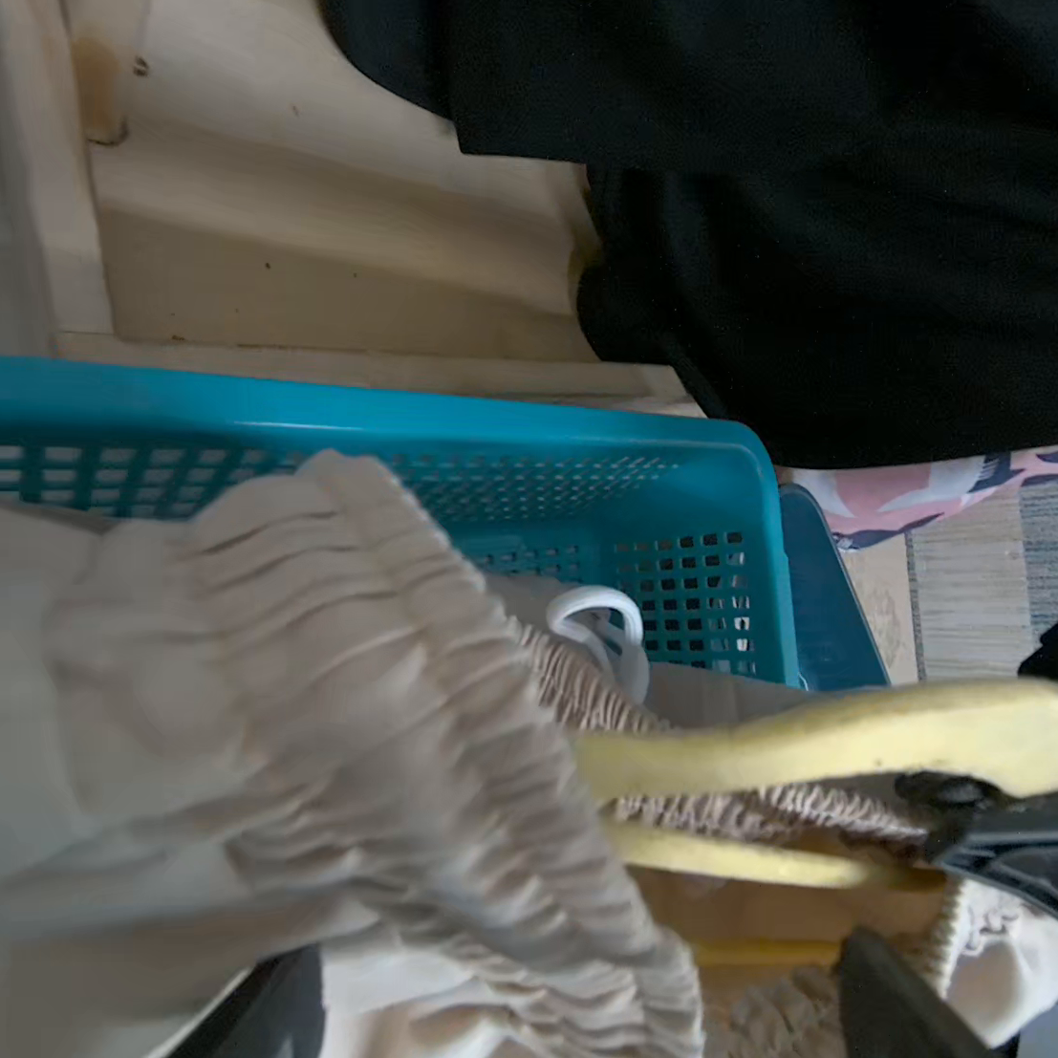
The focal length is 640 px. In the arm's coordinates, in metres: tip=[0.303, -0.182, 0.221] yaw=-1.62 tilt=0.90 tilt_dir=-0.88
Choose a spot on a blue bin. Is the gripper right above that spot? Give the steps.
Blue bin: at (632, 503)
Going straight down, the gripper lands at: (232, 725)
Gap right in the picture ≈ 0.164 m
Gap up in the picture ≈ 0.088 m
Picture right, in the arm's axes = (cos(yaw), sin(yaw)) = (cos(-1.62), sin(-1.62)) = (-0.049, -0.999)
Picture up, in the arm's axes = (-sin(yaw), cos(yaw)) = (0.999, -0.049)
Move = gap right · picture right + gap up · picture up = 0.164 · (-0.049, -0.999) + 0.088 · (0.999, -0.049) = (0.080, -0.168) m
New position = tip + move = (0.303, -0.182) + (0.080, -0.168) = (0.383, -0.350) m
Length of the move = √(0.080² + (-0.168)²) = 0.186 m
Lined up (within 0.02 m)? 0.186 ≥ 0.02, so no
